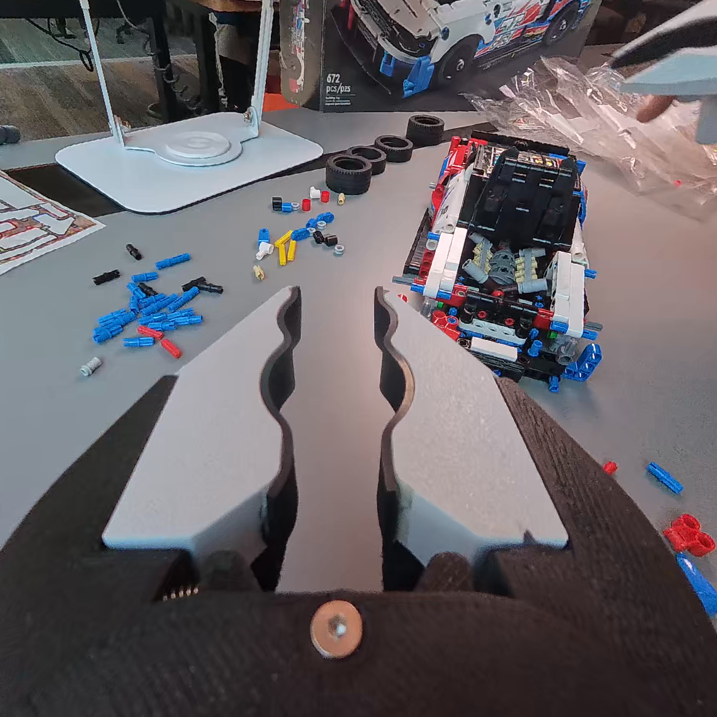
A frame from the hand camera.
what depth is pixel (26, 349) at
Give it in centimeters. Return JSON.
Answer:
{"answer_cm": 23.0}
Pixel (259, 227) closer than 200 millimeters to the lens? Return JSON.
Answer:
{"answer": false}
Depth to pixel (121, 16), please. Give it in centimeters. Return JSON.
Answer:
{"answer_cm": 123.0}
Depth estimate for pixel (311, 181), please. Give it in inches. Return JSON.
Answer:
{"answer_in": 16.0}
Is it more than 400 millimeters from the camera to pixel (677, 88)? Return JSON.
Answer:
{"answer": false}
